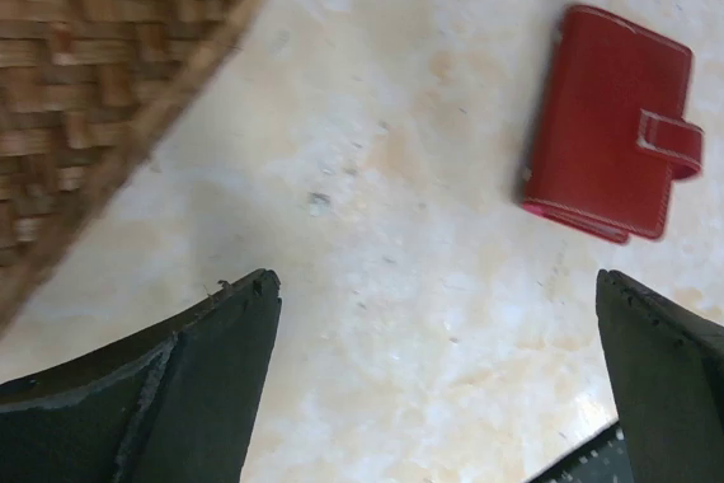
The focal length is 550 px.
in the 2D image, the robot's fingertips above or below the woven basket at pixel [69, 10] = below
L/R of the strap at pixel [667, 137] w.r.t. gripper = right
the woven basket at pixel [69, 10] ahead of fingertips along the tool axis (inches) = 3.2
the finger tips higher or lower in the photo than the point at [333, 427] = higher
